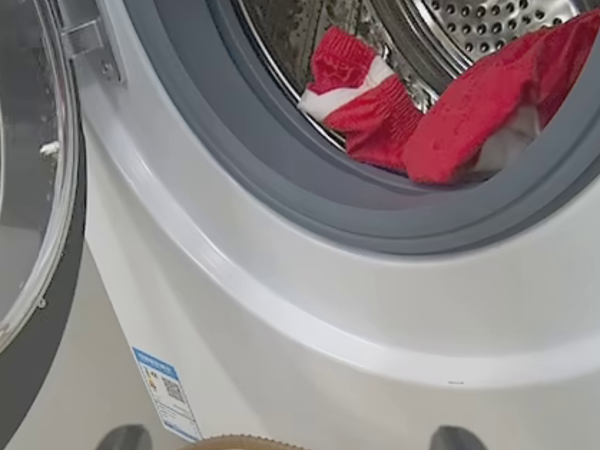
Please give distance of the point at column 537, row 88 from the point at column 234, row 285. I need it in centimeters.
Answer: Around 23.7 centimeters, point to point.
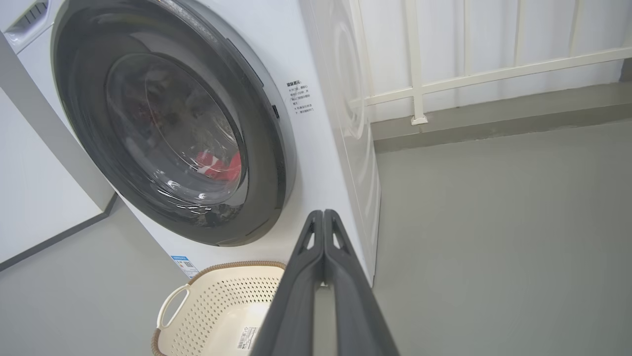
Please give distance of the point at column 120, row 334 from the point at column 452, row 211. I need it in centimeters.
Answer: Around 104.1 centimeters, point to point.
